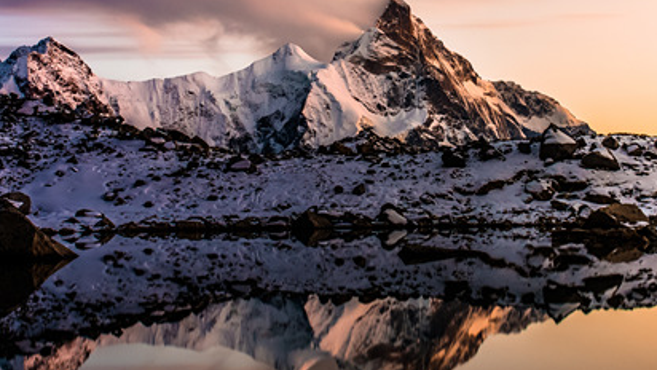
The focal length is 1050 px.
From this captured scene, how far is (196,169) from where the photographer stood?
73.6 meters

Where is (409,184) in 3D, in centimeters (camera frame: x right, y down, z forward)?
(523, -5, 6804)

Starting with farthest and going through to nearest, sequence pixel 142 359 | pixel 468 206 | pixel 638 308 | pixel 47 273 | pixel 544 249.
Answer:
1. pixel 468 206
2. pixel 544 249
3. pixel 47 273
4. pixel 638 308
5. pixel 142 359

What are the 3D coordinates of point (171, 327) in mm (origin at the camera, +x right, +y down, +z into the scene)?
(-3024, 2748, 20537)

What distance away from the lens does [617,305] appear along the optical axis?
2344 centimetres

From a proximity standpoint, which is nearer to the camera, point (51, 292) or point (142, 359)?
point (142, 359)

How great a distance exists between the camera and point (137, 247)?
153ft

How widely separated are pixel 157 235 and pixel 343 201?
43.9ft

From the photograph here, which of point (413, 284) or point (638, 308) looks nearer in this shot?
point (638, 308)

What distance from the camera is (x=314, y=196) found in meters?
67.4

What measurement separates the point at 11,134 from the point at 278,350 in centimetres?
6766

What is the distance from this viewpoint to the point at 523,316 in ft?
70.4

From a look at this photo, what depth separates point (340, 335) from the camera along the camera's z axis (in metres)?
19.2

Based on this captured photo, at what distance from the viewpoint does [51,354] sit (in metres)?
17.4

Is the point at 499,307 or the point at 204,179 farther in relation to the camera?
the point at 204,179

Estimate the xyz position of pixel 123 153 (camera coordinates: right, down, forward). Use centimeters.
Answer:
(-1477, -226, 7641)

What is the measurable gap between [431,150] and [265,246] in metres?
31.6

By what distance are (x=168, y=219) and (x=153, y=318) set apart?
41.6 metres

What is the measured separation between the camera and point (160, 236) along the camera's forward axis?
56.3m

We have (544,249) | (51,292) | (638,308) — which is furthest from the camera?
(544,249)

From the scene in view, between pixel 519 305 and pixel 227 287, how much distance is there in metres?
8.51

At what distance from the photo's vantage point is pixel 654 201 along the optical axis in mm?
59743

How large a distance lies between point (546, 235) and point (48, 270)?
2524cm
